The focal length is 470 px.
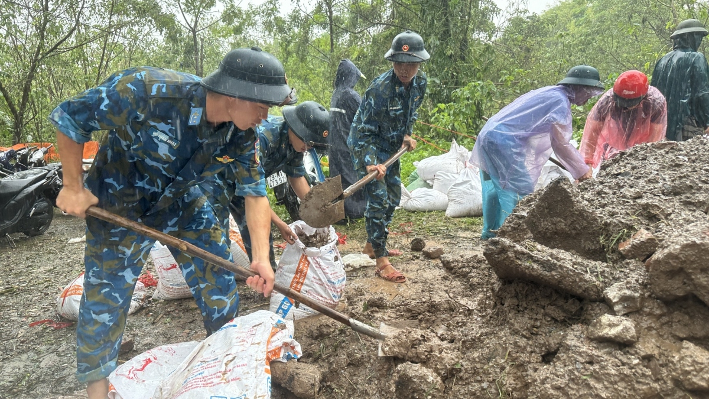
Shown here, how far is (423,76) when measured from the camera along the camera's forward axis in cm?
379

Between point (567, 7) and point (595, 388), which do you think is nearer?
point (595, 388)

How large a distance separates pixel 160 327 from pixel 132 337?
18 cm

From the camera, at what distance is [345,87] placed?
5293 millimetres

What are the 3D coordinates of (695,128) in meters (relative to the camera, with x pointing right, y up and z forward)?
(3.34, 0.69, 4.59)

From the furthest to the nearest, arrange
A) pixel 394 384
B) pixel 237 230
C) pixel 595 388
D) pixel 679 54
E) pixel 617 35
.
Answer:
pixel 617 35 → pixel 679 54 → pixel 237 230 → pixel 394 384 → pixel 595 388

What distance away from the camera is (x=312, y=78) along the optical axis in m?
17.3

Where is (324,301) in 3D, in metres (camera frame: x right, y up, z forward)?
(-0.19, -0.63, 2.89)

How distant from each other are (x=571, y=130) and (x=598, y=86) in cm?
37

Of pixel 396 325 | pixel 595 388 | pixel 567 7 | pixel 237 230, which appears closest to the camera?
pixel 595 388

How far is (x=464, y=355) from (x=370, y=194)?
72.1 inches

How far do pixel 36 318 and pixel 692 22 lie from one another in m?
6.24

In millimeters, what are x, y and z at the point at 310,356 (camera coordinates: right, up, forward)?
(-231, -822, 2459)

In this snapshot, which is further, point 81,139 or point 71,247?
point 71,247

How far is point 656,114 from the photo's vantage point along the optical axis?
4.07 m

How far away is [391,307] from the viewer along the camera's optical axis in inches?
113

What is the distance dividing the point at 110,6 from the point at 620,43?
13.9 meters

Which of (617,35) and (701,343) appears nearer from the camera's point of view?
(701,343)

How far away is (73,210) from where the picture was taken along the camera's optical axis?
6.12 ft

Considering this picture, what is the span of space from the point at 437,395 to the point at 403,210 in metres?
4.22

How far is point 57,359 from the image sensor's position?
8.91ft

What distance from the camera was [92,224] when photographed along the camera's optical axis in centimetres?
201

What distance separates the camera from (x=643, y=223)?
2189mm
